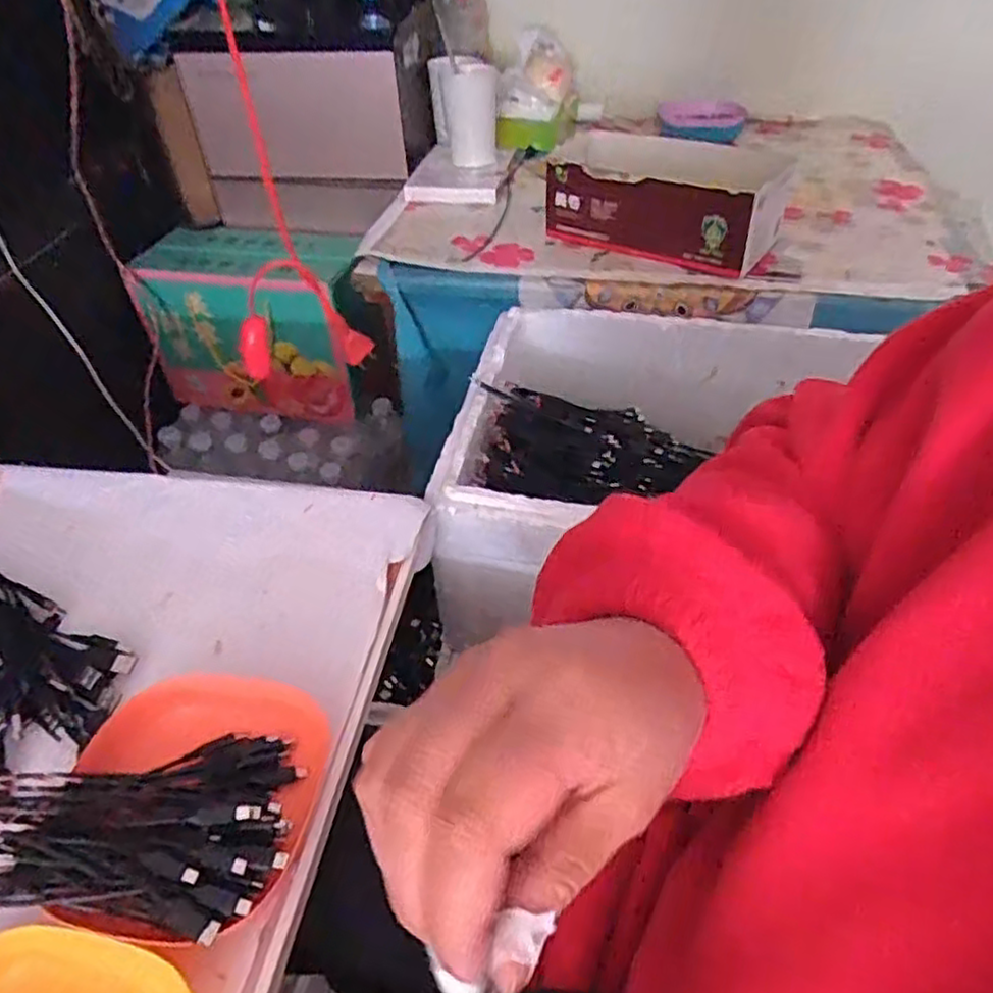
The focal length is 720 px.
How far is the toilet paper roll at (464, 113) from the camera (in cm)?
106.1
